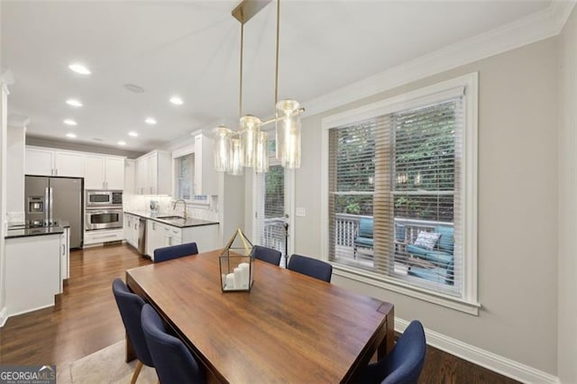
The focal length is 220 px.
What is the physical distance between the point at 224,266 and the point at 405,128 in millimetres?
2130

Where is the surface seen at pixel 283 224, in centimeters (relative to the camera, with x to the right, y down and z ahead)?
(-8, 50, 341)

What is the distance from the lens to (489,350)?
177cm

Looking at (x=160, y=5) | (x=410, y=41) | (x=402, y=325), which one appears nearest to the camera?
(x=160, y=5)

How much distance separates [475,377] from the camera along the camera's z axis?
1701 millimetres

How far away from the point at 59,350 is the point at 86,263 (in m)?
2.94

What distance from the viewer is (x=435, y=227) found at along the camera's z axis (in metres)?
2.10

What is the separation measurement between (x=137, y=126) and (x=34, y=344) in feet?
11.5

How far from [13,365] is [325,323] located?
2.55m

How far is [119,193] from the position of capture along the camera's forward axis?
5.88m

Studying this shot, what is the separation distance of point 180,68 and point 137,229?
429cm

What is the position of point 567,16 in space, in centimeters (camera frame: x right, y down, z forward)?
(176, -111, 142)

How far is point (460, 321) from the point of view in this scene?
190 cm

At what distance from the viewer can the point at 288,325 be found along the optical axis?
109cm

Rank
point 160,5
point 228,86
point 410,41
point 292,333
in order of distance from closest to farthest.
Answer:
point 292,333 < point 160,5 < point 410,41 < point 228,86

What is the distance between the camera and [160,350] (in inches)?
34.1

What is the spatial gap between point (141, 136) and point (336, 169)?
14.9 ft

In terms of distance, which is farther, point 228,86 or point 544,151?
point 228,86

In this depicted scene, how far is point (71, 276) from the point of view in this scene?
3668mm

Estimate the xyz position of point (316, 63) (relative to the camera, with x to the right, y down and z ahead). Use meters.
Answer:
(0.28, -1.24, 2.17)

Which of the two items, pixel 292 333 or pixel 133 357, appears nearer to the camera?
pixel 292 333

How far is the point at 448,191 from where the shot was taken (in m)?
2.01

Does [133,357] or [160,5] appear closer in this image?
[160,5]
